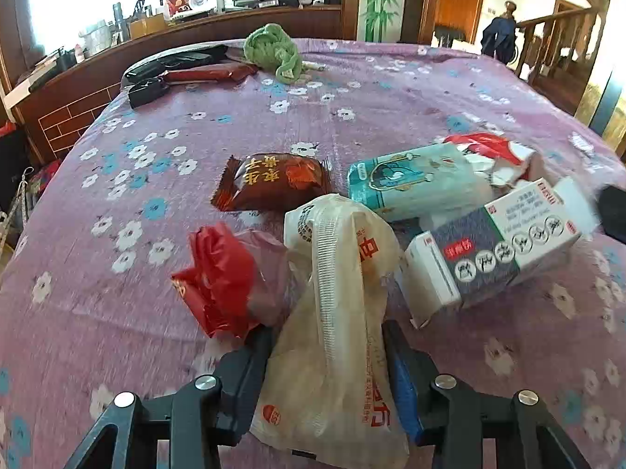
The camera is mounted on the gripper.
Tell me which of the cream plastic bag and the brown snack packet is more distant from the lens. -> brown snack packet
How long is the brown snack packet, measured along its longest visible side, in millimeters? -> 69
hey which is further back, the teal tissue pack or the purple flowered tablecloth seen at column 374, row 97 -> purple flowered tablecloth
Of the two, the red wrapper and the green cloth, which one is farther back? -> green cloth
